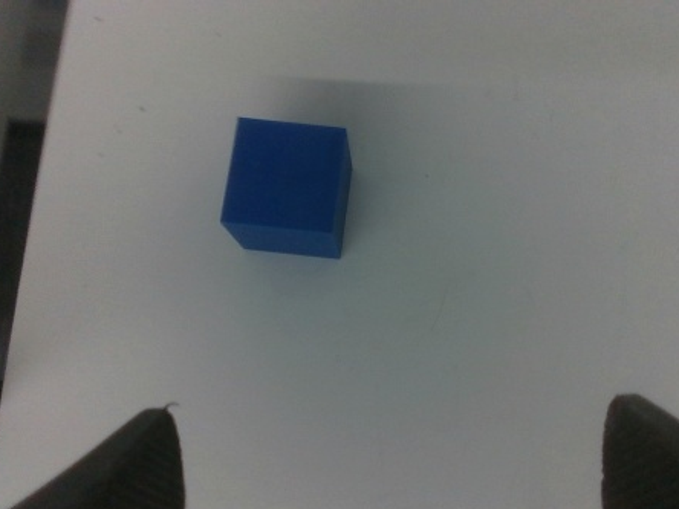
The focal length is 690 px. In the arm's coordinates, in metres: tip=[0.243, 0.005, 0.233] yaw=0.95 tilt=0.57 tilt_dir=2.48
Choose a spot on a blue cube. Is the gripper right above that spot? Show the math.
Blue cube: at (283, 216)
Spot straight below the gripper: (373, 431)
Error right in the image ≈ -0.036 m
Error up in the image ≈ 0.092 m
Image right, in the arm's axes = (cos(yaw), sin(yaw)) = (cos(0.95), sin(0.95)) = (0.582, 0.813)
Image up, in the arm's axes = (-sin(yaw), cos(yaw)) = (-0.813, 0.582)
Move = error right × image right + error up × image up = -0.036 × (0.582, 0.813) + 0.092 × (-0.813, 0.582) = (-0.096, 0.024) m
New position = tip + move = (0.243, 0.005) + (-0.096, 0.024) = (0.147, 0.029) m
Length of the move = √((-0.096)² + 0.024²) = 0.099 m
Lined up (within 0.02 m)? 0.099 ≥ 0.02, so no
